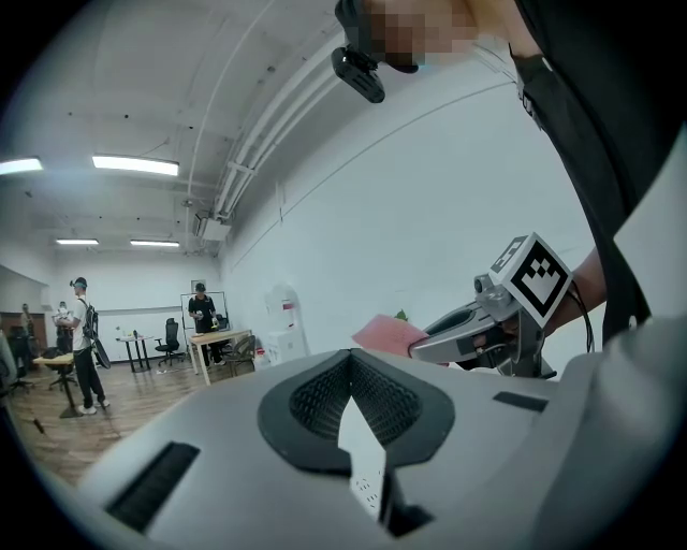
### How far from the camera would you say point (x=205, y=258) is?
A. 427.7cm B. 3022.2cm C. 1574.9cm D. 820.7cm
A.

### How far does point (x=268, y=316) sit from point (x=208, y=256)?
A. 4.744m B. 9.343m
A.

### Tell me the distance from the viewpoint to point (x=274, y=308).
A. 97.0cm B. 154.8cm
B.

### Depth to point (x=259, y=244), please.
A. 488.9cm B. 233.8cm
B.

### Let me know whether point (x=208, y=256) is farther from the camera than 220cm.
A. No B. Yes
B.

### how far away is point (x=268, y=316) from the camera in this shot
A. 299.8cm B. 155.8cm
B.

